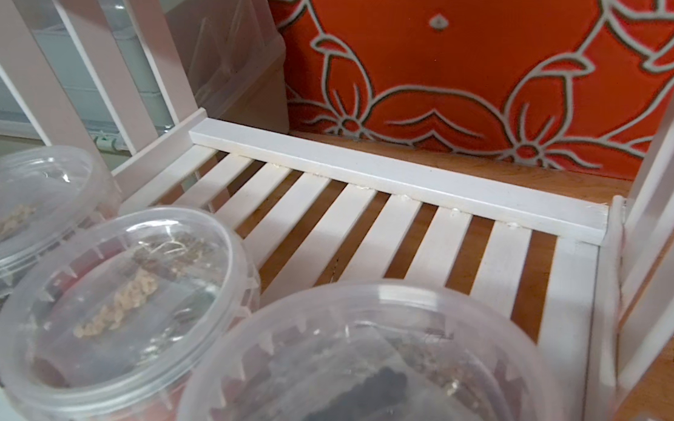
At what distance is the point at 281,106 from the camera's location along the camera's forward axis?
0.521 metres

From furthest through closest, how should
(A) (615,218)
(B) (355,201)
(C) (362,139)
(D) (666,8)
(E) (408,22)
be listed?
(C) (362,139)
(E) (408,22)
(D) (666,8)
(B) (355,201)
(A) (615,218)

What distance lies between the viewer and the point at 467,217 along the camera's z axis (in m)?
0.222

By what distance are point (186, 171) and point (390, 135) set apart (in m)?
0.321

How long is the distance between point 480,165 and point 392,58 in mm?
159

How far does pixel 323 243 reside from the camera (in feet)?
0.733

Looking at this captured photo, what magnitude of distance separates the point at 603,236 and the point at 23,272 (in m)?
0.241

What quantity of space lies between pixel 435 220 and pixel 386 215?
0.028 meters

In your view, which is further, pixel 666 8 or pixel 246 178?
pixel 666 8

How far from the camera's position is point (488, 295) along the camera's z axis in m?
0.182

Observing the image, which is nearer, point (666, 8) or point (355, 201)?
point (355, 201)

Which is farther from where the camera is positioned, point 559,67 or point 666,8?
point 559,67

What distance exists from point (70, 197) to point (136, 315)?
7.4 centimetres

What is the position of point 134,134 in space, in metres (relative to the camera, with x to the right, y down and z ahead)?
(-0.129, -0.045, 0.280)

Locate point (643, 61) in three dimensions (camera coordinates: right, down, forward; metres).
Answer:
(0.301, -0.135, 0.376)

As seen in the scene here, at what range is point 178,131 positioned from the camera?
30.3cm

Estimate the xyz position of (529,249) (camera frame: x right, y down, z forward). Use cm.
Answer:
(10.4, 2.0, 20.9)

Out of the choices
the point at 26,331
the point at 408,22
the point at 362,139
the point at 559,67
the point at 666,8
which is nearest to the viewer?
the point at 26,331

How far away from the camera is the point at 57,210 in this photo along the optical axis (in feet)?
0.508

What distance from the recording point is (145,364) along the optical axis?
10.6 centimetres

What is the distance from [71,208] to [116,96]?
129mm

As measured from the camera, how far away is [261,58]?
46.0 cm

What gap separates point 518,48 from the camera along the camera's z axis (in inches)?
16.66
